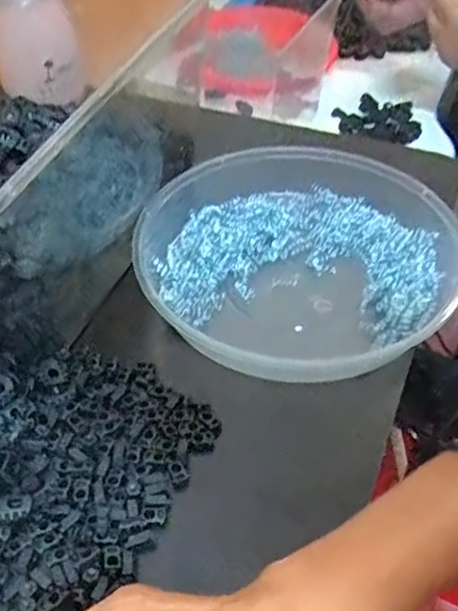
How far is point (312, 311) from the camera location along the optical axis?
0.448 m

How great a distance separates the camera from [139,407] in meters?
0.375

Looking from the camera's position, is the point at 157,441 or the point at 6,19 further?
the point at 6,19

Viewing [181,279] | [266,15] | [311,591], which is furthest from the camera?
[266,15]

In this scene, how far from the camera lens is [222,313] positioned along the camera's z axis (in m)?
0.441

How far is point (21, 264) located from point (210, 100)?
569mm

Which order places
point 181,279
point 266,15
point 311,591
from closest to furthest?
1. point 311,591
2. point 181,279
3. point 266,15

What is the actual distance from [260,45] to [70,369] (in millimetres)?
679

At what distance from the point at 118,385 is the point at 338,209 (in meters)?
0.243

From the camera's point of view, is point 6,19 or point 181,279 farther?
point 6,19

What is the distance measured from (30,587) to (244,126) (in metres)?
0.505

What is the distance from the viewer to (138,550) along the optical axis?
312mm

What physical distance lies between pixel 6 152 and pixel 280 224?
0.679 ft

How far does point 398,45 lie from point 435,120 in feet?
0.611

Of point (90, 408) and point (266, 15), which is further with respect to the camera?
point (266, 15)

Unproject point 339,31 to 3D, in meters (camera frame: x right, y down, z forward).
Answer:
(0.169, -0.399, 1.015)

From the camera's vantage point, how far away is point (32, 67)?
597 mm

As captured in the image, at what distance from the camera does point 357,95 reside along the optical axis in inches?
33.88

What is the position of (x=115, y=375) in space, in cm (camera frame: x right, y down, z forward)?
(-7.5, 4.8, 39.6)

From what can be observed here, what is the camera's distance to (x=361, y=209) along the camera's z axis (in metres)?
0.516

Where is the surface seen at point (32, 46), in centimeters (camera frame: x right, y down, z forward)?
(-17.2, -21.7, 58.8)

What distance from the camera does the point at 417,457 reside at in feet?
1.662

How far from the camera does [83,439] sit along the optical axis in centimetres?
35.9
